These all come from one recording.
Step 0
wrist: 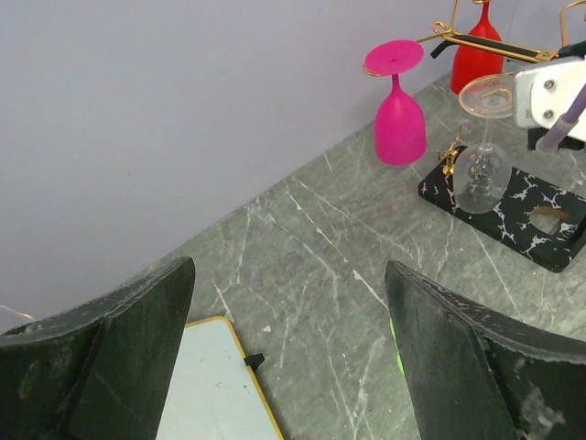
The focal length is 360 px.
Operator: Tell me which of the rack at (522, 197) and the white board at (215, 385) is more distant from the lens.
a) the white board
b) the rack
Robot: b) the rack
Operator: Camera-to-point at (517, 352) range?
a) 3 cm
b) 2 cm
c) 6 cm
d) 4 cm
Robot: c) 6 cm
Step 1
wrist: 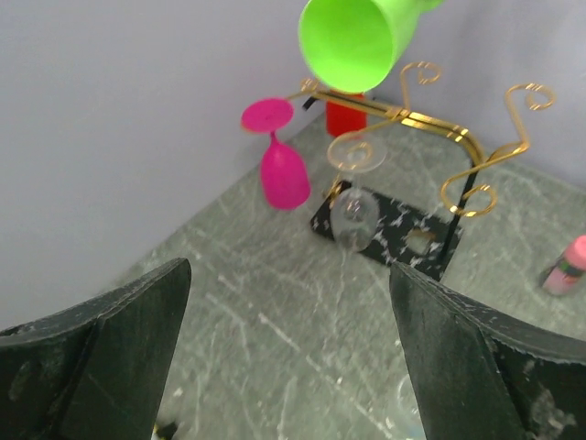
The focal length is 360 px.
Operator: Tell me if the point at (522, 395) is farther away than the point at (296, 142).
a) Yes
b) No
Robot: b) No
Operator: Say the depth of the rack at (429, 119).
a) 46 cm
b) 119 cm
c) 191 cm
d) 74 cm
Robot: a) 46 cm
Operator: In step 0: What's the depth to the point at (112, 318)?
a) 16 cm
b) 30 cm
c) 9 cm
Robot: c) 9 cm
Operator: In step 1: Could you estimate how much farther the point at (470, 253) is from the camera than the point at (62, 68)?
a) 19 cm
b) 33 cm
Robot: a) 19 cm
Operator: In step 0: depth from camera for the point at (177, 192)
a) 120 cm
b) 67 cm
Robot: b) 67 cm
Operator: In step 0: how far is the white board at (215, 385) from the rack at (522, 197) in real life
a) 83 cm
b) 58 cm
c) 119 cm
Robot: b) 58 cm
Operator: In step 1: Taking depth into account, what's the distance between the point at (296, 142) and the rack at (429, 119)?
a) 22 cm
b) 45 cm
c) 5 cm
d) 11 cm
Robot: b) 45 cm
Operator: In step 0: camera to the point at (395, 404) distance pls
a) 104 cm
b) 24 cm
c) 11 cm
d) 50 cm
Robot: d) 50 cm
